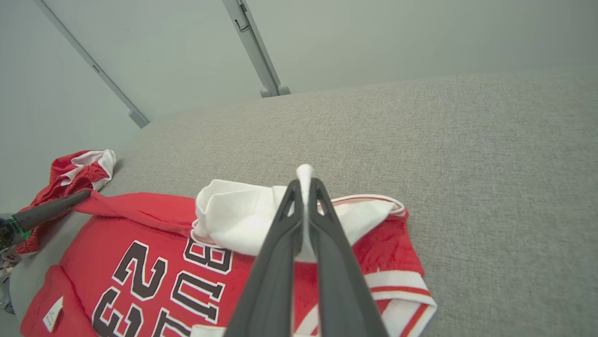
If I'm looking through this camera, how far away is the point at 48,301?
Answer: approximately 25.6 cm
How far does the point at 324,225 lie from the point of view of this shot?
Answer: approximately 7.7 cm
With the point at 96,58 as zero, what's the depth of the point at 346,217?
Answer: approximately -90.1 cm
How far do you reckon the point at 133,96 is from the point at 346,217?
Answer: approximately 139.5 cm
